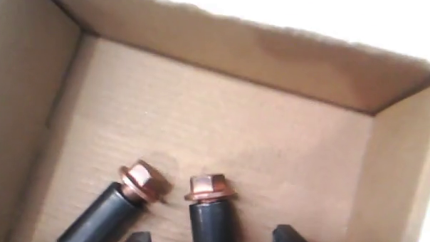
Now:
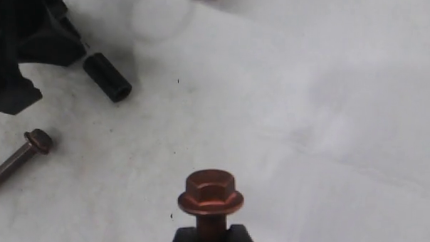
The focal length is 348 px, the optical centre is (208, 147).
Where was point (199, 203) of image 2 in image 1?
moved
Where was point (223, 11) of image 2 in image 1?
out of view
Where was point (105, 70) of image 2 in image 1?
out of view
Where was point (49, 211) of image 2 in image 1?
out of view
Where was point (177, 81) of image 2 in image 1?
out of view
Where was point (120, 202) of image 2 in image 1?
out of view
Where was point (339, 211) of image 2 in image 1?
out of view
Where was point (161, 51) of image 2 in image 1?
out of view
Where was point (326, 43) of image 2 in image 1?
out of view
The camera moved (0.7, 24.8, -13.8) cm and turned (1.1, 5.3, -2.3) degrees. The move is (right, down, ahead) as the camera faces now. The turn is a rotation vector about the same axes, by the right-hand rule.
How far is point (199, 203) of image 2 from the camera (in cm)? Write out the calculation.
In image 1: it moved, so can't triangulate
Depth by eye ~ 9.6 cm
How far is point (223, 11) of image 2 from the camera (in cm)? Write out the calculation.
In image 1: out of view, so can't triangulate
Depth by eye ~ 27.1 cm
